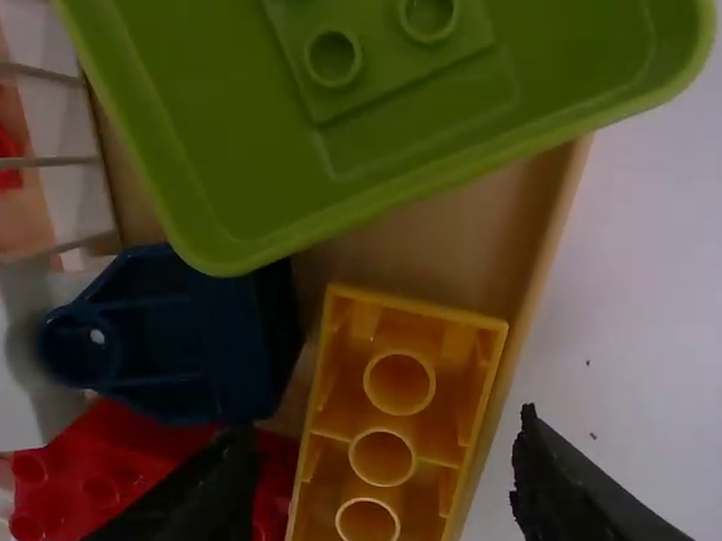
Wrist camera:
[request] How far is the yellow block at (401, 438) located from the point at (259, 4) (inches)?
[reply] 3.0 in
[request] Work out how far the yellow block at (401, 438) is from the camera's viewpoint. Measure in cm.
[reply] 9.1 cm
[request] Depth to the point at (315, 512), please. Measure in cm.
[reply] 10.3 cm
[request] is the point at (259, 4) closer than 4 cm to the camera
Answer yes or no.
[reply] no
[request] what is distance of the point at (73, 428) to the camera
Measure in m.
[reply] 0.107 m
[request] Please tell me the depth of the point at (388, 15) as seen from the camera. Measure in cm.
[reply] 7.4 cm
